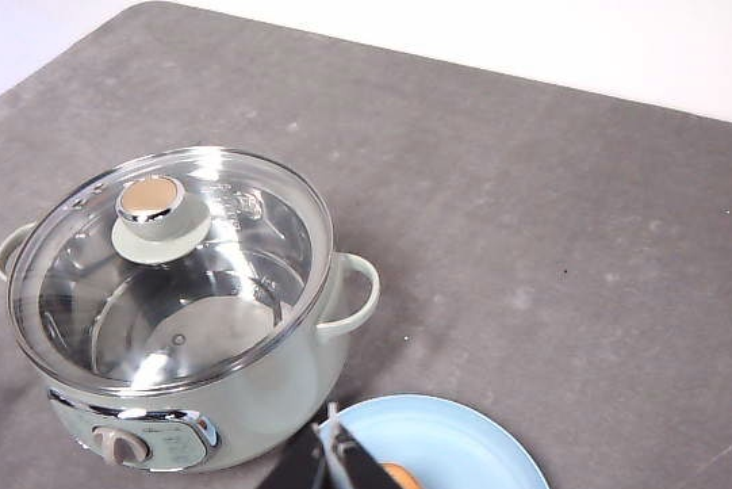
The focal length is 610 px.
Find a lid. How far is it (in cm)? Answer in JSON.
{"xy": [133, 312], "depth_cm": 53.8}
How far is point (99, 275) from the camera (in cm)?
50.7
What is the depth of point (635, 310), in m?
0.543
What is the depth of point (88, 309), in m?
0.502
